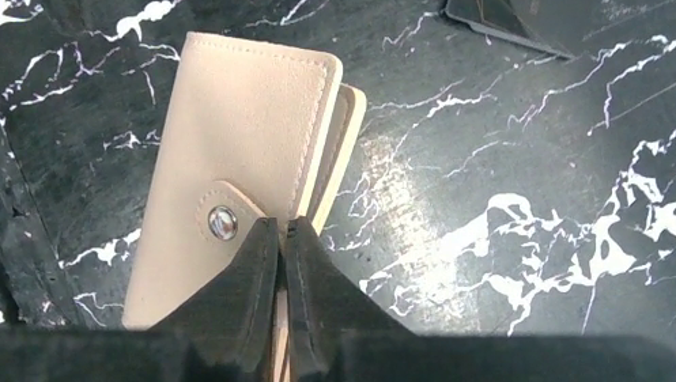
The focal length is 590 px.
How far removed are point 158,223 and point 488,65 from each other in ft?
0.596

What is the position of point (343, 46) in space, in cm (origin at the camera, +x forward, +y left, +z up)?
(28.3, -0.2, 7.0)

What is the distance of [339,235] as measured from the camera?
0.928ft

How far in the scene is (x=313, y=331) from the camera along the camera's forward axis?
0.258 ft

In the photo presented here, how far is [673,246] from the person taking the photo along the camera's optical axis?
298mm

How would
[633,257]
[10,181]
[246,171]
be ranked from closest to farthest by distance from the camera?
[246,171] < [10,181] < [633,257]

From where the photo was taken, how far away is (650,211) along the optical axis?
0.973 feet

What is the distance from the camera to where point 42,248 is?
27.3 cm

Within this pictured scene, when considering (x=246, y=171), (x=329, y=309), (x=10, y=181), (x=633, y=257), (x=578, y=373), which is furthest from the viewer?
(x=633, y=257)

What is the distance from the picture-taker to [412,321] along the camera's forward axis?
0.940ft

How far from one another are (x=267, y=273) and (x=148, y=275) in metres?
0.097

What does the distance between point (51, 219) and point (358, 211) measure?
0.479 feet

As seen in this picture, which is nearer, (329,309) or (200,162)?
(329,309)

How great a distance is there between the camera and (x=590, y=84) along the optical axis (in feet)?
0.964

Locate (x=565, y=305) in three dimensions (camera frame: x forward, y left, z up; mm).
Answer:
(293, -107, -54)

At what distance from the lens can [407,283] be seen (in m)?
0.286

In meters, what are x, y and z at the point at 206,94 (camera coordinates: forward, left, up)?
(0.174, 0.040, 0.029)

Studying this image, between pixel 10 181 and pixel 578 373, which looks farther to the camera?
pixel 10 181

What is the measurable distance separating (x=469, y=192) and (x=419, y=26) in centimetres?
8.4

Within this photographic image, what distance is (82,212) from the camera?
0.272 metres

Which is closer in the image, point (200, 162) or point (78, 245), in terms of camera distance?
point (200, 162)

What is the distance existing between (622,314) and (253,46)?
228 mm

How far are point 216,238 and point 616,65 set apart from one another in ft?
0.741
